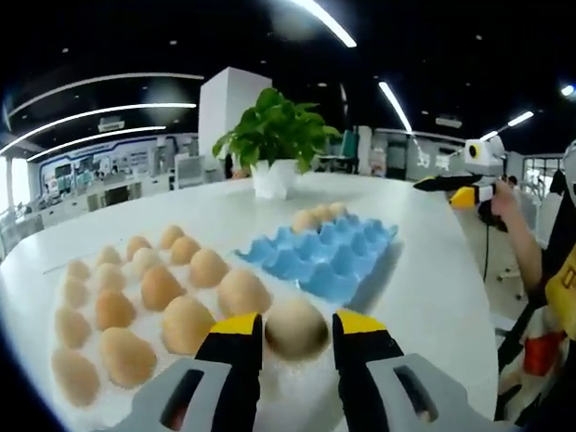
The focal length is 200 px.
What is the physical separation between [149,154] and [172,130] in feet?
3.25

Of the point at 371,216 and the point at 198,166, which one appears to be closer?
the point at 371,216

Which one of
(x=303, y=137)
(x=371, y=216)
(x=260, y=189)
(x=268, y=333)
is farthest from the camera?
(x=260, y=189)

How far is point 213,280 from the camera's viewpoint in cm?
15.7

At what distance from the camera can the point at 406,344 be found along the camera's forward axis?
0.383ft

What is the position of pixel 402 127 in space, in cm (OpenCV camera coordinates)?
(337.5, -265.8, 471.6)

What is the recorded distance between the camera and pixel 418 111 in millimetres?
3948

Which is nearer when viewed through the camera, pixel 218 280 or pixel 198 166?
pixel 218 280

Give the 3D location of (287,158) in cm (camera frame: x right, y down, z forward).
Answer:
(-0.2, -17.6, 58.7)

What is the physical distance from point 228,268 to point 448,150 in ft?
20.96

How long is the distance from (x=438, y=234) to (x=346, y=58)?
138.25 inches

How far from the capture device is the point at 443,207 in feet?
1.91

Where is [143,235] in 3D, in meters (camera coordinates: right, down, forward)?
(-0.309, 0.039, 0.338)

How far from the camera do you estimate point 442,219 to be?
441mm

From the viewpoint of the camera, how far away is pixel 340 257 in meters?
0.21

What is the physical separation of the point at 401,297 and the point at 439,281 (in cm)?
7.4

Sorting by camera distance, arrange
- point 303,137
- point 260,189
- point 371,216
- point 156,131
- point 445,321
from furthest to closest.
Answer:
point 156,131
point 260,189
point 303,137
point 371,216
point 445,321

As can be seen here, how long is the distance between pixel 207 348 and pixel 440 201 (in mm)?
987

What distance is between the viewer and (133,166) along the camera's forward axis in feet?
13.96

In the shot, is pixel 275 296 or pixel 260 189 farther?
pixel 260 189

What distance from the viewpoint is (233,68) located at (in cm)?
261.2

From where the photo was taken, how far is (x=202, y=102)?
3240 millimetres

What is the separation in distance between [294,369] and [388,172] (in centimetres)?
629.1
